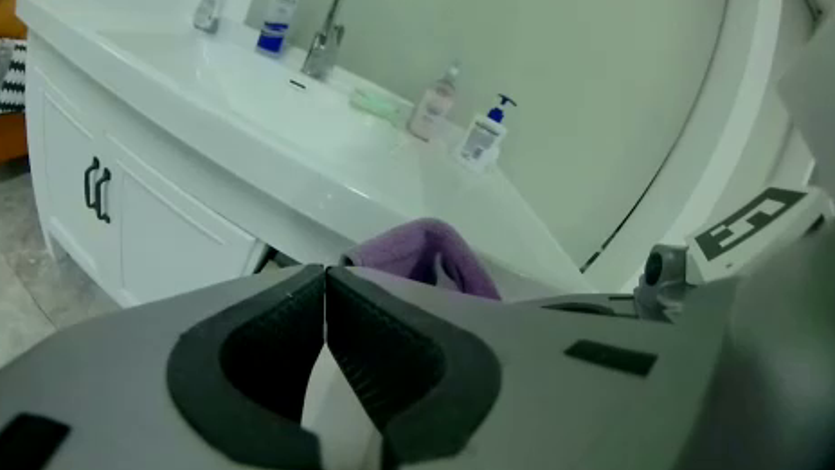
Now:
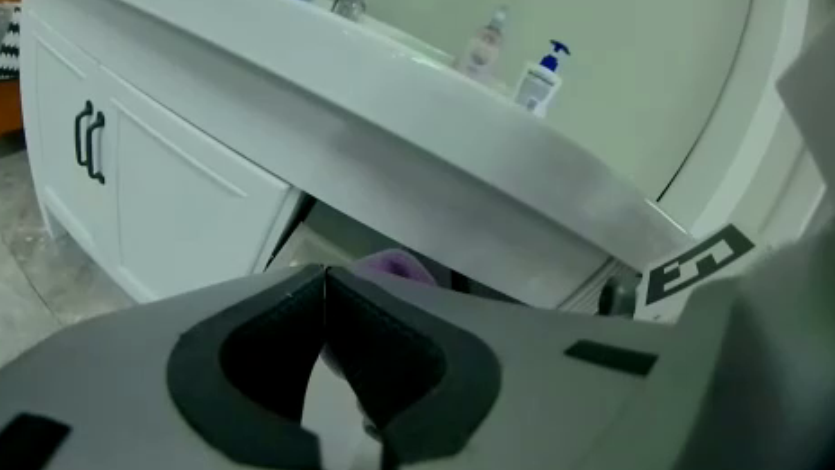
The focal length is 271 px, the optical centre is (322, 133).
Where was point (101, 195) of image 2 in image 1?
[106, 231]
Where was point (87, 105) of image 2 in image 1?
[94, 160]
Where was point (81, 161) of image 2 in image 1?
[90, 204]
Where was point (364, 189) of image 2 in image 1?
[306, 246]
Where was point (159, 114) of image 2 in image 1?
[157, 179]
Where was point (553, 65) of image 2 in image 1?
[499, 117]
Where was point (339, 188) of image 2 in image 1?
[289, 243]
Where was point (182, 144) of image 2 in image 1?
[176, 203]
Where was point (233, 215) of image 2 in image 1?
[215, 256]
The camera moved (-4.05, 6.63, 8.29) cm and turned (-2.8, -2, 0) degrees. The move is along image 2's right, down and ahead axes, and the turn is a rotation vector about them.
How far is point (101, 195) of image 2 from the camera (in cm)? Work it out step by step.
Match in image 1: (106, 231)
Lens distortion: too large to triangulate
Depth ≈ 36.4 cm
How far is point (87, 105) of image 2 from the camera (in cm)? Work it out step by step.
Match in image 1: (94, 160)
Lens distortion: too large to triangulate
Depth ≈ 30.7 cm
